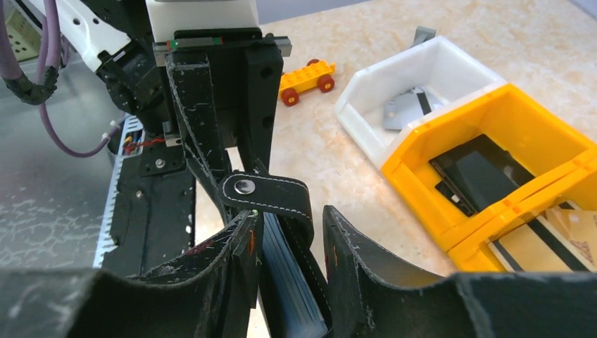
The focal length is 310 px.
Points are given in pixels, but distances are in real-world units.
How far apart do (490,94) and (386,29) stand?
0.969 feet

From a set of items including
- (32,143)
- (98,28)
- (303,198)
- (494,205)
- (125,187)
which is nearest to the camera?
(303,198)

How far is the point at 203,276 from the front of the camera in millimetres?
69

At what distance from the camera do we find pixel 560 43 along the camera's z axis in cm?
49.8

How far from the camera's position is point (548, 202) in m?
0.292

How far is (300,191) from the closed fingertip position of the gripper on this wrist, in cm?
1.2

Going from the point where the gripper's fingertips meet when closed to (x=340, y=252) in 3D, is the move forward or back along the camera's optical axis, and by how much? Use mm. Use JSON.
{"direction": "back", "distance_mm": 58}

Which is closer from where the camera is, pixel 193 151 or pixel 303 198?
pixel 303 198

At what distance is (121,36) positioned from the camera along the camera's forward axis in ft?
1.204

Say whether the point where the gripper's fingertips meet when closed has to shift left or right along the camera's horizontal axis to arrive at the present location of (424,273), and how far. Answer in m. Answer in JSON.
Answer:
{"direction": "right", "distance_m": 0.035}

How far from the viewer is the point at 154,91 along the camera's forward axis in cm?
41.4

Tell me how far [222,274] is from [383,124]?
408mm

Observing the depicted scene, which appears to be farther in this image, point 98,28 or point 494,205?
point 98,28

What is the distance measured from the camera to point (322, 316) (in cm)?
13.4

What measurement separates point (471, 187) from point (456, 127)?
0.247 feet

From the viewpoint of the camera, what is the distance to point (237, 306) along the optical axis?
0.284 feet

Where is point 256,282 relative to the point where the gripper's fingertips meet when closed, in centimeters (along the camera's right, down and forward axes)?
(-1.3, 2.4, -2.8)

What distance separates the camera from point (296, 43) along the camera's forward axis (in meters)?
0.592

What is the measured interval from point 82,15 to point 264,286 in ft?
1.244

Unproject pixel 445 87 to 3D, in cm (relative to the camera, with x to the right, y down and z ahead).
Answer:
(21.7, -12.3, 44.5)

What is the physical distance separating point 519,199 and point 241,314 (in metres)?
0.295

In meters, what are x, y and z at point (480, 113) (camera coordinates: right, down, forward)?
(0.220, -0.069, 0.366)

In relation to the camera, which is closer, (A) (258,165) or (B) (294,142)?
(A) (258,165)

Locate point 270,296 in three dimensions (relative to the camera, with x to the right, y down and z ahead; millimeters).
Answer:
(-13, 59, 142)

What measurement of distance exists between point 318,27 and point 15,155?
59.6 centimetres

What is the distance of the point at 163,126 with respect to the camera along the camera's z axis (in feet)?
1.434

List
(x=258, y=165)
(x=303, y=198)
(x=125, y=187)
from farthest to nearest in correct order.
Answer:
(x=125, y=187), (x=258, y=165), (x=303, y=198)
